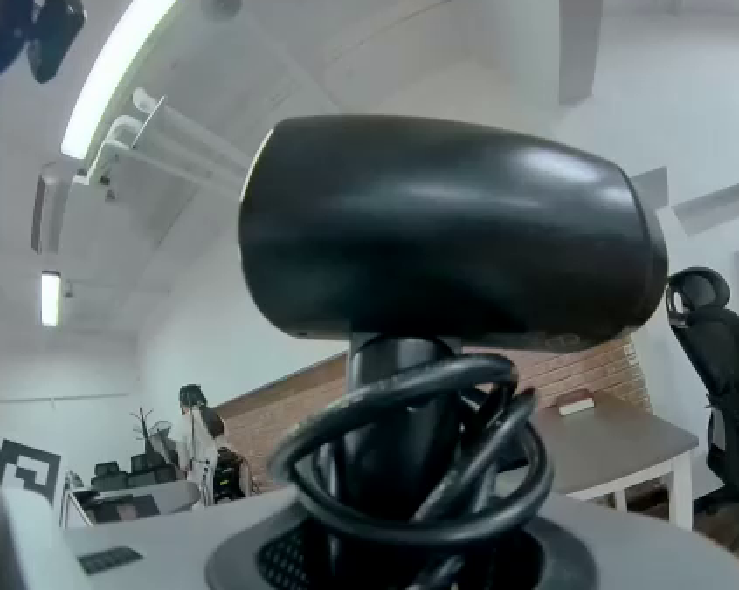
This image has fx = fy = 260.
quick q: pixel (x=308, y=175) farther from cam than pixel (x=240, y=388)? No
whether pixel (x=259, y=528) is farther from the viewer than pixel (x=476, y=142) No
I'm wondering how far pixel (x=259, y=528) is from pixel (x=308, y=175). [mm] Roughly 99 millimeters.
